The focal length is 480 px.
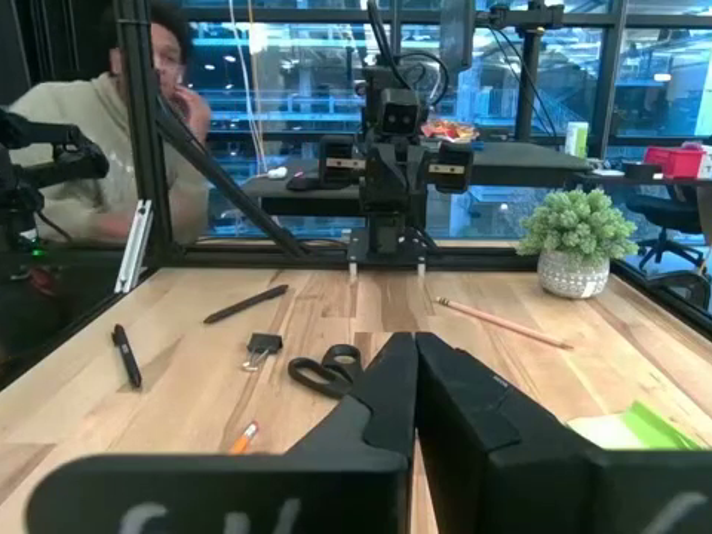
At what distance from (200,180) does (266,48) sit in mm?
2847

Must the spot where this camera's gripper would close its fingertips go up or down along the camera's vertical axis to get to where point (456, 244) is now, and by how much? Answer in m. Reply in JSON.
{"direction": "up", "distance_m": 0.058}

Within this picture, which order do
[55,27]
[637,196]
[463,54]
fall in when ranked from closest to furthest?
[463,54] < [55,27] < [637,196]

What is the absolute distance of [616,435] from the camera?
37.2 cm

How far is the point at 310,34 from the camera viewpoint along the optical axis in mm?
3257

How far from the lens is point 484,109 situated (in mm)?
3318

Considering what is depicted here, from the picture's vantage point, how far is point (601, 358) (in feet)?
1.606

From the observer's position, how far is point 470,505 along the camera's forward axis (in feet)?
0.215

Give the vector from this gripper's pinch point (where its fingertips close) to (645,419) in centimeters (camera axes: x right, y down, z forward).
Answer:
(22.5, 10.7, 27.7)

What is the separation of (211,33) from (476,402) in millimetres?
3776

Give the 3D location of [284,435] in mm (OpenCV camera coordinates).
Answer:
(-56, 132, 378)

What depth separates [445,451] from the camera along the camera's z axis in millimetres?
77

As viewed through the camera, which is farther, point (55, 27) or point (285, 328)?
point (55, 27)

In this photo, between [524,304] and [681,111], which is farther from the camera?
[681,111]

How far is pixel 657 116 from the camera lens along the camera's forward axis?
3.413m

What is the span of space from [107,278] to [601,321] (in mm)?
677

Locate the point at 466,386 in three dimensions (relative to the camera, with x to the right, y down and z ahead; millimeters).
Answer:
(18, 19, 76)

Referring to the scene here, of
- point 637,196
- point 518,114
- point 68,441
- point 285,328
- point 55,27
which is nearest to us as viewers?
point 68,441

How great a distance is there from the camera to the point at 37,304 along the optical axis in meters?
0.618

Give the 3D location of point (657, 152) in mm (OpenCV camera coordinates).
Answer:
(1472, -560, 2271)

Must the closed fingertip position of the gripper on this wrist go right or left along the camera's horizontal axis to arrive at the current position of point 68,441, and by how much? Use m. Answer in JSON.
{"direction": "left", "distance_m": 0.233}

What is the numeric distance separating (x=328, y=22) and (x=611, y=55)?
6.570 feet

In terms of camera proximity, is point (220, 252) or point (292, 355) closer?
point (292, 355)

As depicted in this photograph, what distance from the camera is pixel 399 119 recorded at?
23.31 inches

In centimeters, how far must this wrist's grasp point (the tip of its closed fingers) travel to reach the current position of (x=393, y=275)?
62.8

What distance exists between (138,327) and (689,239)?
367.8 centimetres

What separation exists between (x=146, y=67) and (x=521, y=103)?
1.101m
